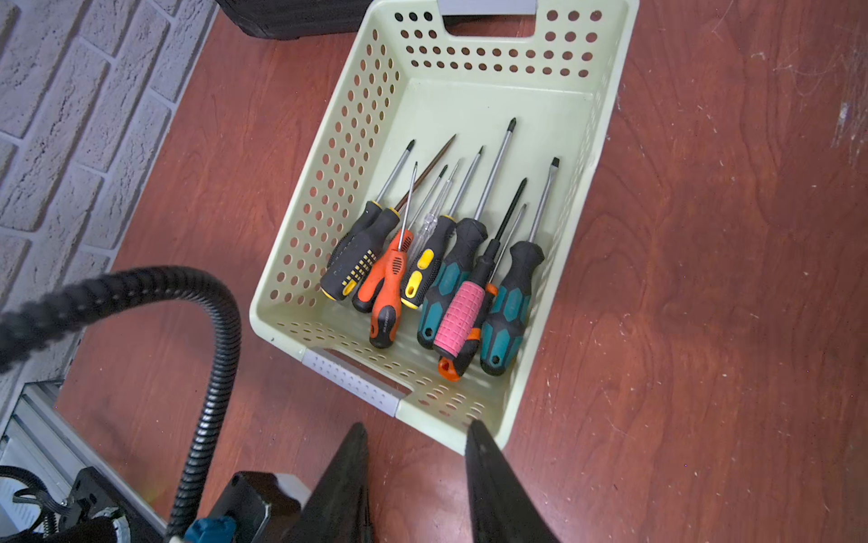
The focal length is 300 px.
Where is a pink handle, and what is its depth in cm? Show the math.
Position in the image: (456, 325)
Edges: (443, 353), (475, 284)
Size in pixels = √((475 - 443)² + (353 - 284)²) = 76 px
Physical size ≈ 5.6 cm
Distance from the camera = focal length × physical size / size in pixels = 300 × 5.6 / 76 = 22.1 cm
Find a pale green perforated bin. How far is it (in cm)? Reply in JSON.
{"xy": [426, 83], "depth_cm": 33.2}
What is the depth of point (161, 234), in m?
0.44
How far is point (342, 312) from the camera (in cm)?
31.0
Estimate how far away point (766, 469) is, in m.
0.19
